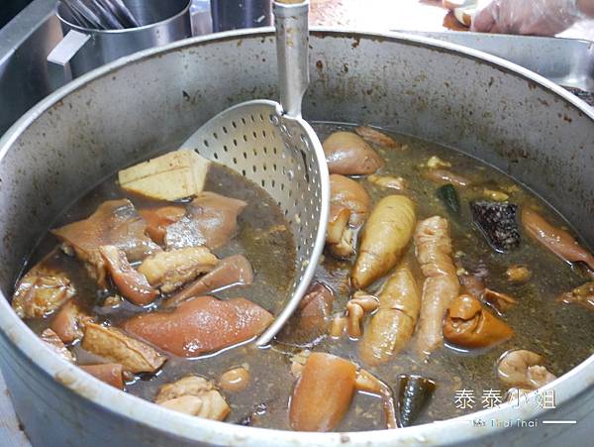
Of the fried tofu block @ (166, 175) and the braised meat chunk @ (200, 326), the one nearer the lens is the braised meat chunk.
Physically, out of the braised meat chunk @ (200, 326) and the fried tofu block @ (166, 175), the larger is the braised meat chunk.
